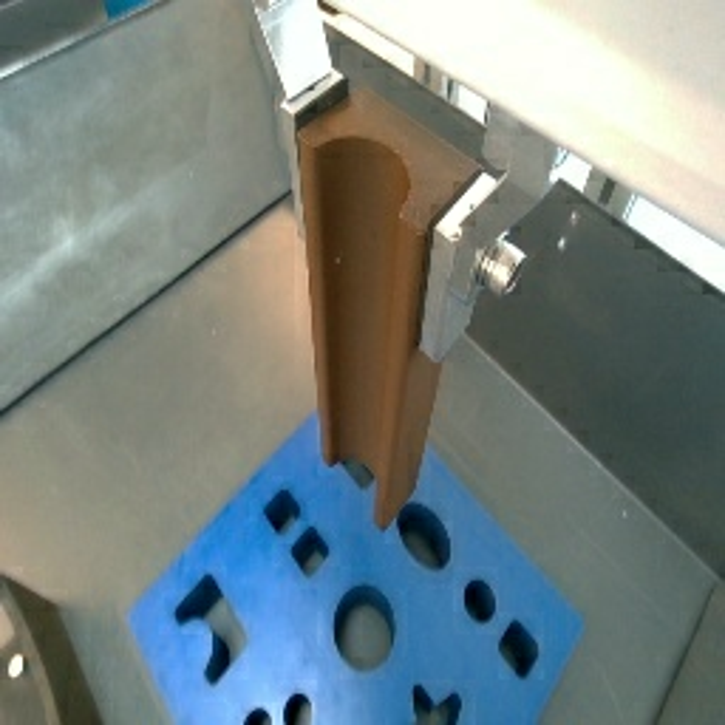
Less than 7 cm from the camera: is that where point column 386, row 332 is? True or false? Answer: false
what depth is point column 312, row 250 at
[cm] Answer: Maybe 14.8 cm.
Tell me if point column 666, row 536 is nearer to the camera than 87 cm. True or false? Answer: true
30 cm — is point column 630, row 610 closer than that to the camera? True or false? Answer: false
Compute the depth of point column 392, row 655 in camera coordinates. [cm] Answer: I'd say 29.7 cm.
Estimate the true distance between point column 666, row 536 and point column 499, row 253. [cm] Answer: About 38.0 cm apart.
Camera-to-point column 499, row 253 range (cm)? Answer: 11.1 cm from the camera.
